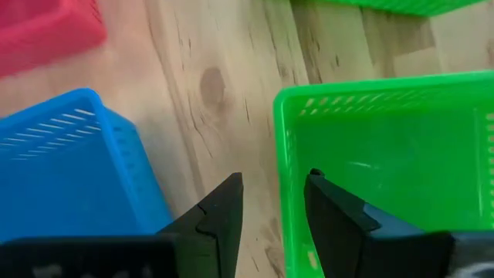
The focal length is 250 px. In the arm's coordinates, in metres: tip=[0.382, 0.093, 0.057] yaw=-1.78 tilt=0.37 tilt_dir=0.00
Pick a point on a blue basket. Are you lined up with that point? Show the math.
Blue basket: at (70, 163)
Spot straight below the gripper: (276, 180)
Offset right in the picture ≈ -0.144 m
Offset up in the picture ≈ 0.001 m
Picture right, in the arm's axes = (cos(yaw), sin(yaw)) = (cos(-1.78), sin(-1.78)) = (-0.208, -0.978)
Picture up, in the arm's axes = (-sin(yaw), cos(yaw)) = (0.978, -0.208)
Move = offset right × picture right + offset up × picture up = -0.144 × (-0.208, -0.978) + 0.001 × (0.978, -0.208) = (0.031, 0.141) m
Goal = tip + move = (0.382, 0.093) + (0.031, 0.141) = (0.413, 0.234) m
Length of the move = √(0.031² + 0.141²) = 0.144 m
Lined up (within 0.02 m)? 0.144 ≥ 0.02, so no
